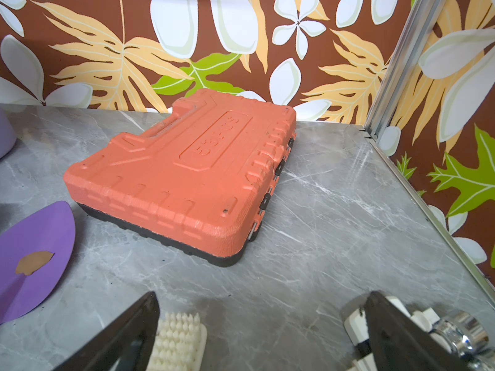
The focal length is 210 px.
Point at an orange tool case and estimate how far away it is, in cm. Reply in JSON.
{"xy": [183, 170], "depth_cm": 21.6}
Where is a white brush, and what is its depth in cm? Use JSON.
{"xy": [180, 340], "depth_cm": 13.8}
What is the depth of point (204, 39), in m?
0.384
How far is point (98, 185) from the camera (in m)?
0.192
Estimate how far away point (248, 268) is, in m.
0.205
